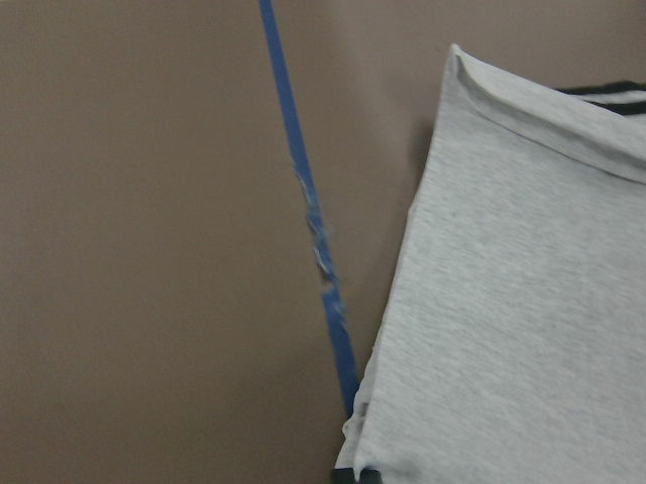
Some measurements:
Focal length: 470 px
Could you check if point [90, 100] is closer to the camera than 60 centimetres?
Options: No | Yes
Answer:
Yes
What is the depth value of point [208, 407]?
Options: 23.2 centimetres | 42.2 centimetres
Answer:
23.2 centimetres
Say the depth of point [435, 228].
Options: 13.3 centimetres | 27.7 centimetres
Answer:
27.7 centimetres
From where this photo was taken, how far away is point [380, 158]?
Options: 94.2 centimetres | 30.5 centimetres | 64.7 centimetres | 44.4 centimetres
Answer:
30.5 centimetres
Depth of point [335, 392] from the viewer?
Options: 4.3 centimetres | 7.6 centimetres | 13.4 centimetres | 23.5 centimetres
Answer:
23.5 centimetres
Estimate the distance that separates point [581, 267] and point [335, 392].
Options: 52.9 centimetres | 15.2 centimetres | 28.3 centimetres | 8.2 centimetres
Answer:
15.2 centimetres
